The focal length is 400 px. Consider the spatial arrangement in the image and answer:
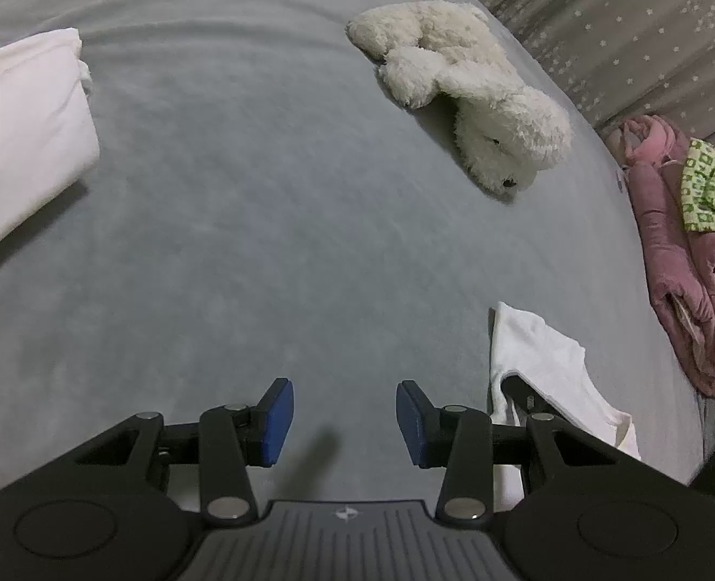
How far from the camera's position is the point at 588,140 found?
0.97 meters

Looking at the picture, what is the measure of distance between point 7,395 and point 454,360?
0.859 feet

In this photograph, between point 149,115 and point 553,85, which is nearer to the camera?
point 149,115

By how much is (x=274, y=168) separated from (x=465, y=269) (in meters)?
0.17

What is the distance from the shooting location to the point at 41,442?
0.12 meters

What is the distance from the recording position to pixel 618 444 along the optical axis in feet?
1.22

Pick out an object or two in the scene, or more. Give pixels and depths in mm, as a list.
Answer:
- pink quilt (687, 267): 692 mm
- white shirt (547, 369): 319 mm
- white plush toy (472, 89): 337 mm

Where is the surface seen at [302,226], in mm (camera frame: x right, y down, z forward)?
(-32, -38, 236)

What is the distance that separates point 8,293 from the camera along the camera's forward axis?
4.93 inches

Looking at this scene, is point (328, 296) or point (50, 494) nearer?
point (50, 494)

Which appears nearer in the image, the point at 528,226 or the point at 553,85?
the point at 528,226

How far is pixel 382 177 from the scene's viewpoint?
11.88 inches

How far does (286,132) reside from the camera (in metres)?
0.26

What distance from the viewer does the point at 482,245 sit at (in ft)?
1.16

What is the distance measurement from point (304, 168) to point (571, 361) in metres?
0.30

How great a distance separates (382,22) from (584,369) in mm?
434

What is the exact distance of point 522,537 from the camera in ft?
0.17

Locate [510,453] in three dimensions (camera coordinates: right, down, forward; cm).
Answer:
(4.1, 4.3, 9.6)
